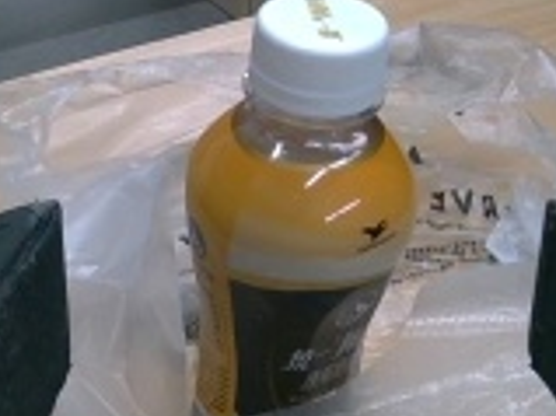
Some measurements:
Input: Looking at this photo, what's the depth of the spot at pixel column 64, row 12 in centimeters? Just the number.
Output: 176.2
Input: Straight-line distance, the upright bottle at column 295, row 218 to the spot at pixel column 470, row 117 in centimeters? Just the number.
Output: 19.8
Input: The spot at pixel column 33, row 225 or the spot at pixel column 379, row 92, which one's closer?
Output: spot at pixel column 33, row 225
Input: For this image, is the spot at pixel column 470, row 117 less than 20 centimetres away from the camera?
Output: no
